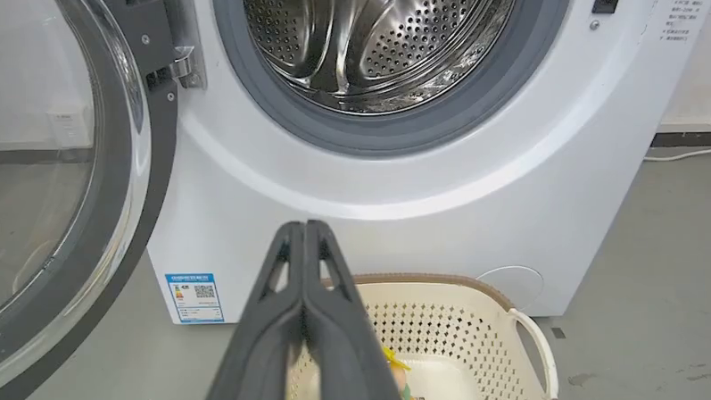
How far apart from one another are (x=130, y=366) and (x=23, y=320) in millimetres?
390

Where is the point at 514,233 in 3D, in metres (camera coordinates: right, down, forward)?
(0.203, 0.044, 0.581)

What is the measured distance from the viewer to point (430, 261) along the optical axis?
0.600 metres

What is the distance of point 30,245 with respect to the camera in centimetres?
31.2

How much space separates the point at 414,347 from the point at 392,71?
1.594 ft

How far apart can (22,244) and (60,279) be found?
0.039 metres

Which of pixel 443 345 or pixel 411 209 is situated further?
pixel 443 345

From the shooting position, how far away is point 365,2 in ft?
2.497

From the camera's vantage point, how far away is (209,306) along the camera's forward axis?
62.9cm

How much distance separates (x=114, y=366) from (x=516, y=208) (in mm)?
619

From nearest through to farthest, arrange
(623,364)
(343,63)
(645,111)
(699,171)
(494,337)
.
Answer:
(645,111) < (494,337) < (623,364) < (343,63) < (699,171)

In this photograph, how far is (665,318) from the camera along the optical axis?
0.743 meters

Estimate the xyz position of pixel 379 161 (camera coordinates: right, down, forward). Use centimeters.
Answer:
(2.7, -4.5, 52.3)

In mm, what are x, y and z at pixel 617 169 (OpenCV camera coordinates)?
(304, -35, 531)

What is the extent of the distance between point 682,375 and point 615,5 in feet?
1.800

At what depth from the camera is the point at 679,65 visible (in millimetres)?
459

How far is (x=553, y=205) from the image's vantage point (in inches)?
21.95

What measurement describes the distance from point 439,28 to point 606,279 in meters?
0.536

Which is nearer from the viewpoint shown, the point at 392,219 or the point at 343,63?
the point at 392,219

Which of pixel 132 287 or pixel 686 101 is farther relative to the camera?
pixel 686 101

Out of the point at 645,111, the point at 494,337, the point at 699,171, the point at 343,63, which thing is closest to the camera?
the point at 645,111

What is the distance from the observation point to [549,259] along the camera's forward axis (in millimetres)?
618

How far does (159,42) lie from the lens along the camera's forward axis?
36.7 centimetres
